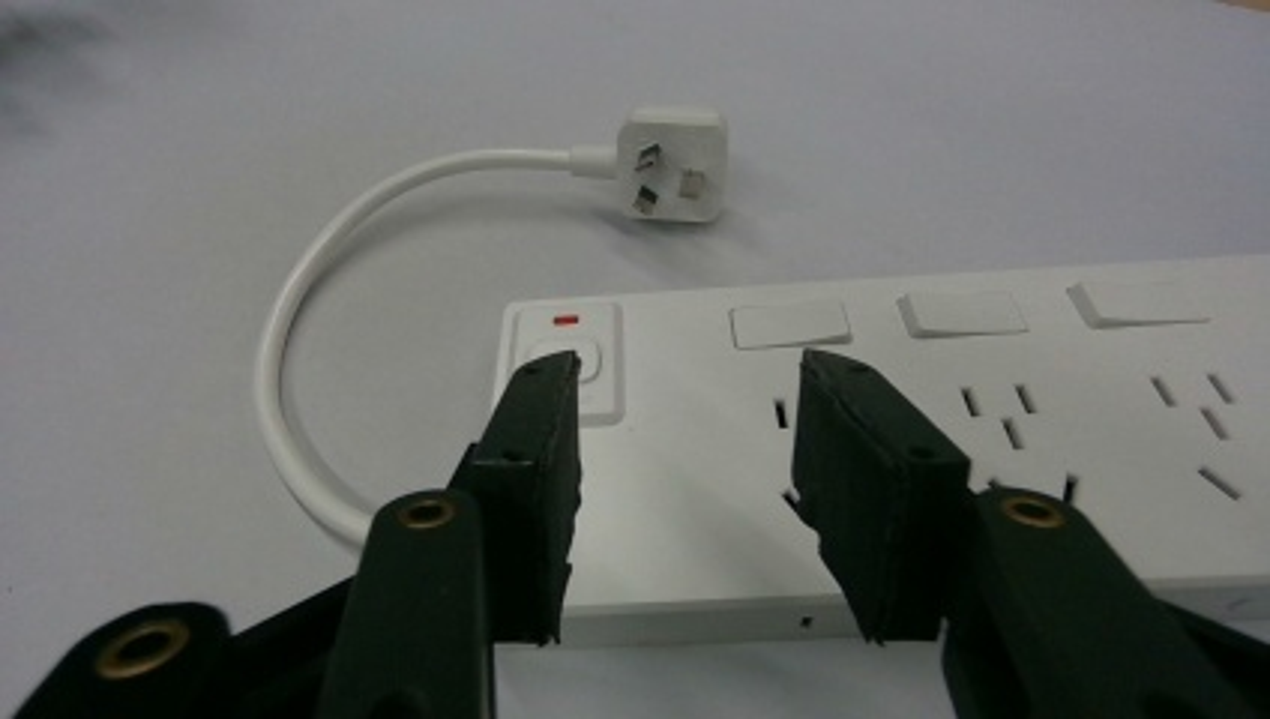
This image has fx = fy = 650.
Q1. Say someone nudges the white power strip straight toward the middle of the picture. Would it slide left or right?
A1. Left.

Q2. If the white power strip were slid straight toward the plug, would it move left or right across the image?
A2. Left.

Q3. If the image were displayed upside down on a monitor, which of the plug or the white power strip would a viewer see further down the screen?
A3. The plug.

